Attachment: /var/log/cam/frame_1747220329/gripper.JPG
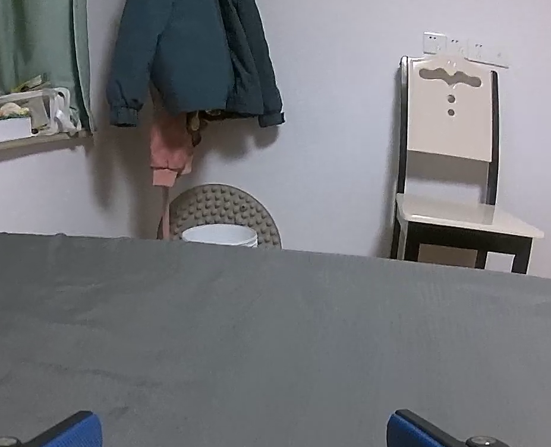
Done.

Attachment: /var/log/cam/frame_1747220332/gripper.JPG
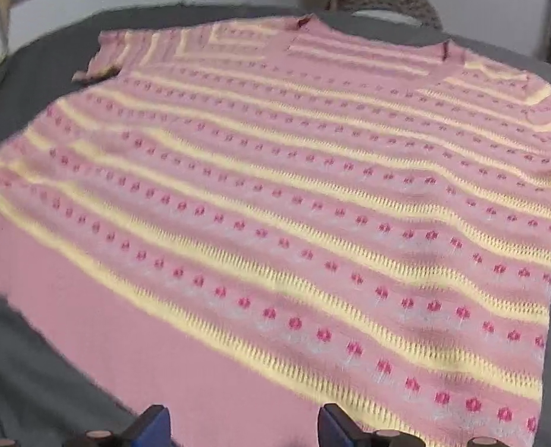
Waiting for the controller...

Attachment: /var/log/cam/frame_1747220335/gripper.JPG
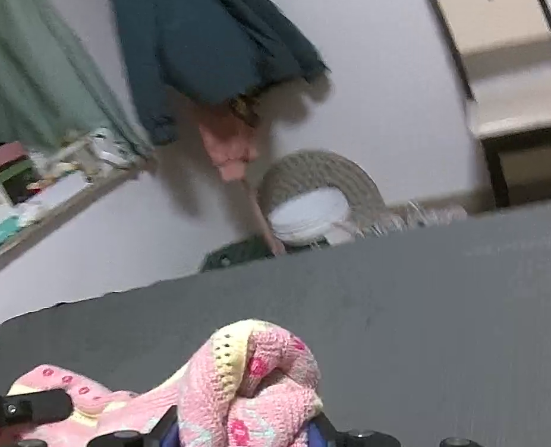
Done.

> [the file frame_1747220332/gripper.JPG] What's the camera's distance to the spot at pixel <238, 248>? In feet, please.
0.9 ft
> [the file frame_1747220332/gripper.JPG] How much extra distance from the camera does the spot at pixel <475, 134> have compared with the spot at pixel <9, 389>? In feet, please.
0.5 ft
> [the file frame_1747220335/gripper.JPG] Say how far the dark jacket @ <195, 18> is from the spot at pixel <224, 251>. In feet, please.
2.5 ft
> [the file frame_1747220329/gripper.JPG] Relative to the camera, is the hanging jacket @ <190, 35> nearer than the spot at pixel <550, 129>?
yes
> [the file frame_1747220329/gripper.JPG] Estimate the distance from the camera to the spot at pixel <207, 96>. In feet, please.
4.4 ft
